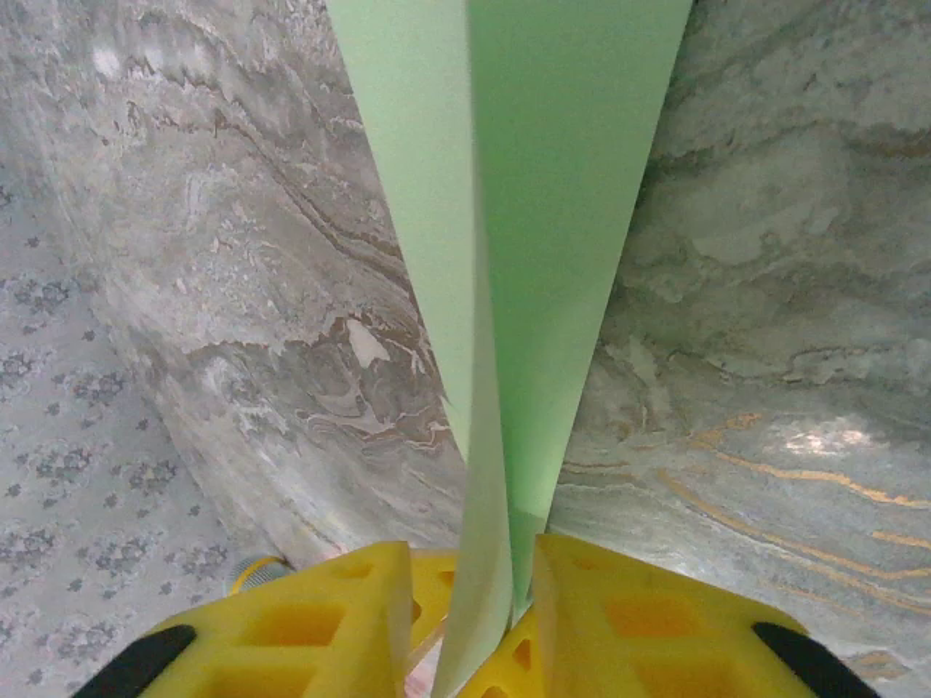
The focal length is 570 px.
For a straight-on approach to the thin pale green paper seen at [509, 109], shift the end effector 0.7 centimeters to the right and 6.8 centimeters up.
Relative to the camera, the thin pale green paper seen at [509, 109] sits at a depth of 10.0 centimeters.
